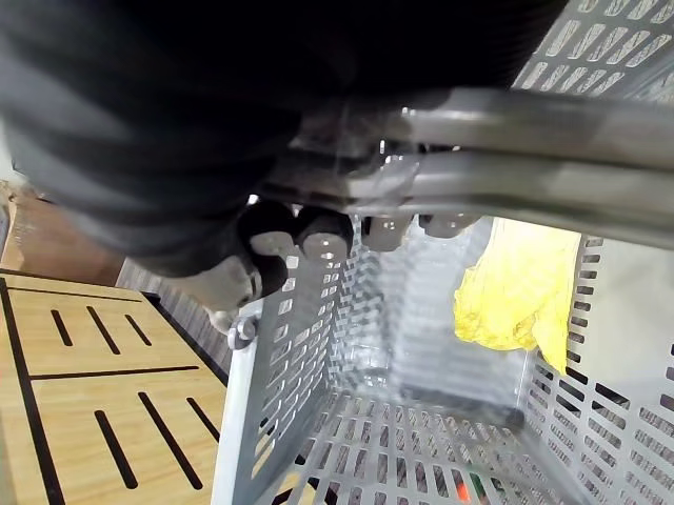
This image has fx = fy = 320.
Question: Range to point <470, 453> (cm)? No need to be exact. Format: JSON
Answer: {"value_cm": 26}

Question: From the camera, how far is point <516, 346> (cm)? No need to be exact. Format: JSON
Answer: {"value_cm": 29}

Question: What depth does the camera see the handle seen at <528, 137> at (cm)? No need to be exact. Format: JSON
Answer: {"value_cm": 6}

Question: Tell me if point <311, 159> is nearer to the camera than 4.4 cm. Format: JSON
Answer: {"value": false}

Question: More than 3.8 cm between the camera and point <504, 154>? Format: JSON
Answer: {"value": true}

